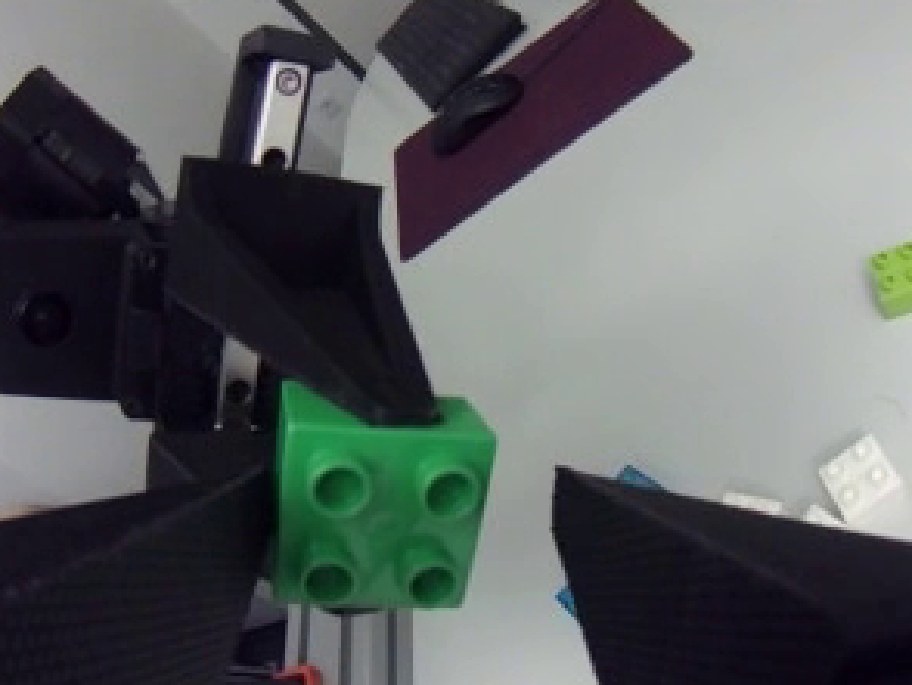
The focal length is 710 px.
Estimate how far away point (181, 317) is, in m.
0.170
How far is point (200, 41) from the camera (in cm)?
248.7
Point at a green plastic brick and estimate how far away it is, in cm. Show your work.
Location: (383, 488)
Edge pixels: (280, 491), (481, 510)
Apparent span = √((481 - 280)² + (510 - 491)²) = 202 px
Real span ≈ 2.9 cm
Depth = focal length × real span / apparent span = 710 × 2.9 / 202 = 10.2 cm
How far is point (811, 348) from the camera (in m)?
0.344
